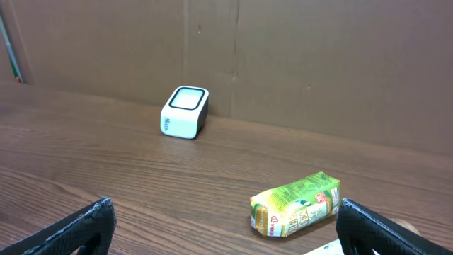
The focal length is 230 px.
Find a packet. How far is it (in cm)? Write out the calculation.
Position in the image: (291, 205)
Opposite edges: (251, 222), (339, 191)
Size in the image = √((339 − 251)² + (222 − 191)²) = 93 px
Actual size ≈ 13.1 cm
Depth = focal length × actual size ÷ size in the image = 230 × 13.1 ÷ 93 = 32.4 cm
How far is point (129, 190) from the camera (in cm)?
36.7
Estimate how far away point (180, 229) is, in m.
0.304
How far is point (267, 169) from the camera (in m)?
0.441
